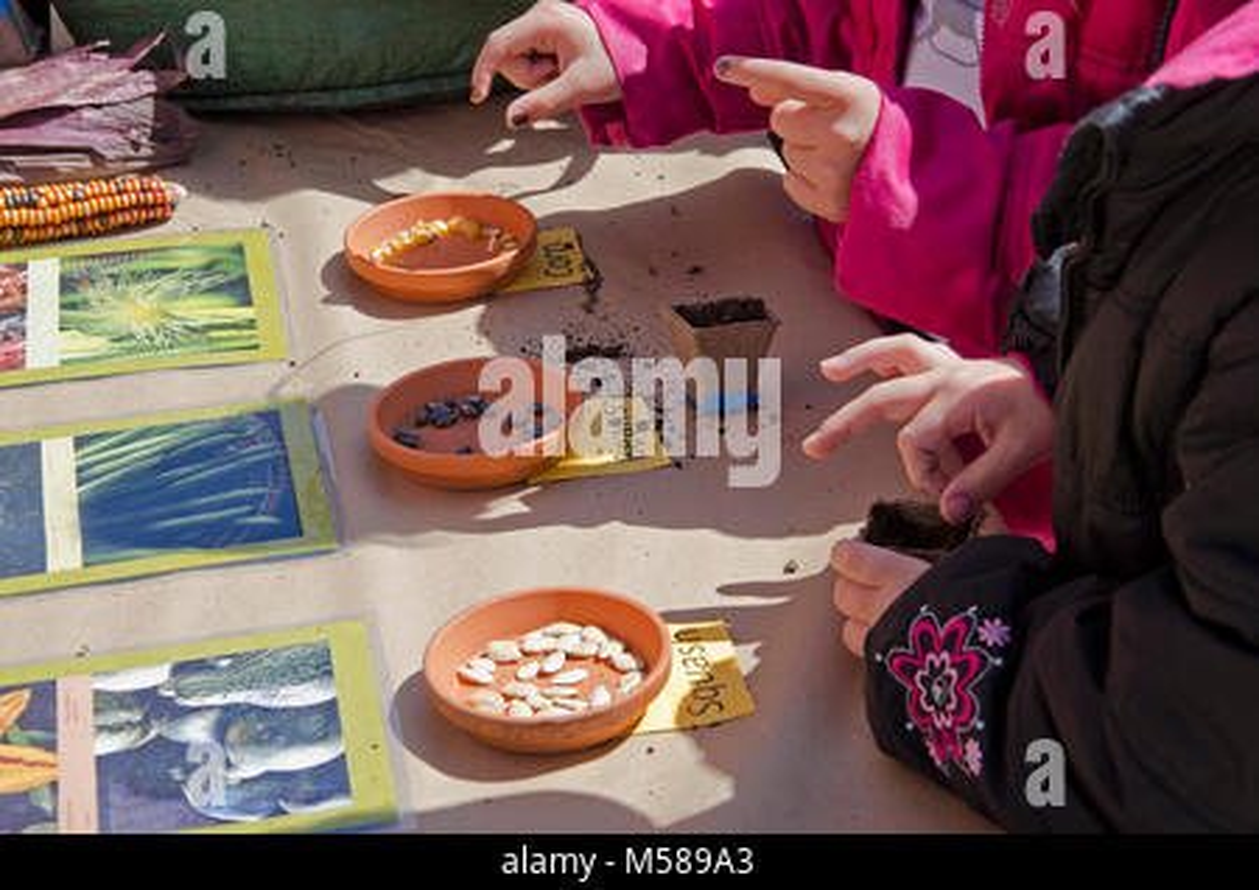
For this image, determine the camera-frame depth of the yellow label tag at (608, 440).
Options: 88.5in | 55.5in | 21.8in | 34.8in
55.5in
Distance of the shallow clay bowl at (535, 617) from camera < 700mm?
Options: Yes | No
No
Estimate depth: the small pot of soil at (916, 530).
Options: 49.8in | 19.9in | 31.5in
49.8in
